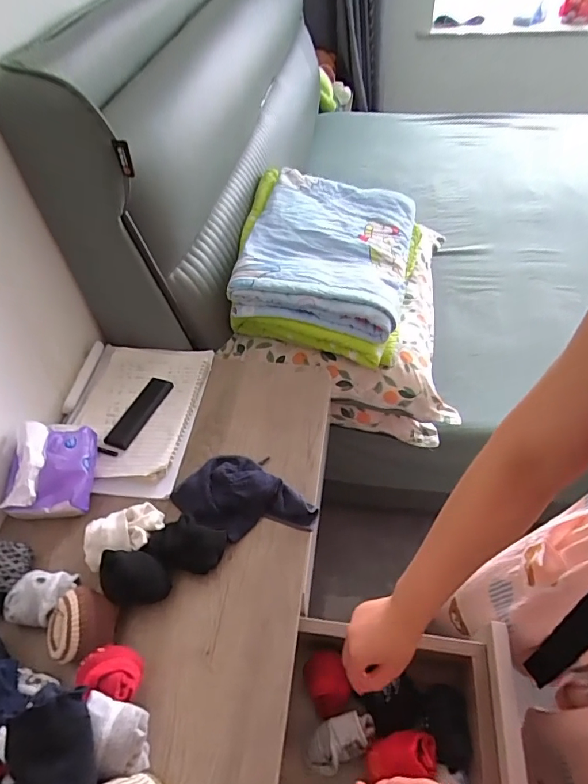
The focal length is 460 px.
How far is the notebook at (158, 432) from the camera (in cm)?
76.5
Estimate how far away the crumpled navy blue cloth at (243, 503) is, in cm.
64.7
